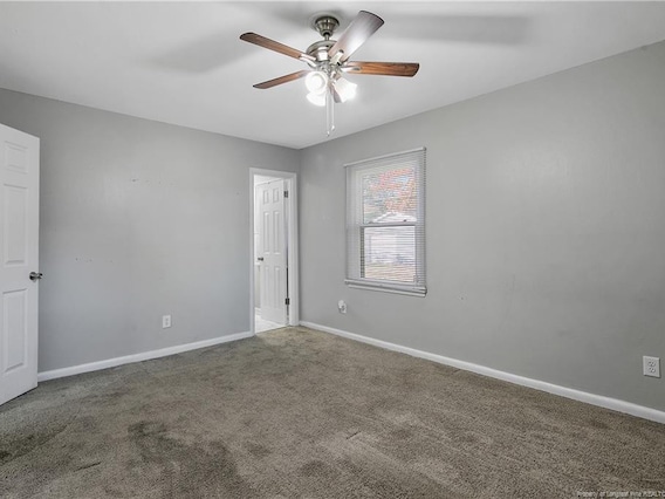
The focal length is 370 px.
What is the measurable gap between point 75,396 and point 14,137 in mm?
1993

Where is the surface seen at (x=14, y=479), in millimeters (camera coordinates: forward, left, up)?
(1793, 1579, -1142)

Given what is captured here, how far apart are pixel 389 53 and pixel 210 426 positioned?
2705mm

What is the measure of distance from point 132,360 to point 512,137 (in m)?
4.01

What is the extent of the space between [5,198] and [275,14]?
7.68ft

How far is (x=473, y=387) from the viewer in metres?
2.95

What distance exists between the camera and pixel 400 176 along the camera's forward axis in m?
3.84

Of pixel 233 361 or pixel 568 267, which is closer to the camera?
pixel 568 267

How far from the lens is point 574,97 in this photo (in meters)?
2.69

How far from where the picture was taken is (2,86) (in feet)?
9.36

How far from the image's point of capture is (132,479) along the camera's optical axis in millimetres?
1801

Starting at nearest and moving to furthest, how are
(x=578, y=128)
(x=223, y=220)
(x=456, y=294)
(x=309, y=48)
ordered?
1. (x=309, y=48)
2. (x=578, y=128)
3. (x=456, y=294)
4. (x=223, y=220)

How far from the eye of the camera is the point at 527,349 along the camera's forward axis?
2955mm

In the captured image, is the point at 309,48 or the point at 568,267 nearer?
the point at 309,48

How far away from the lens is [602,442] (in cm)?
214

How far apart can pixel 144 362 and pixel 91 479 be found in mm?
1876

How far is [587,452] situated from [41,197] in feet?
14.2

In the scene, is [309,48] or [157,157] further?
[157,157]

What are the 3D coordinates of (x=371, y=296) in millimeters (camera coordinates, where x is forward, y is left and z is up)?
(4123, -439, -534)

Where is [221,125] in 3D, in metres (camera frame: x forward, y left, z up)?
(3.91, 1.19, 1.33)

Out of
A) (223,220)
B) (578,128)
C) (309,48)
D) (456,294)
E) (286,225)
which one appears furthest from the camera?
(286,225)

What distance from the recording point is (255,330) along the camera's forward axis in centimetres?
472

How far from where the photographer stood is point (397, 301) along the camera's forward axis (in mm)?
3867
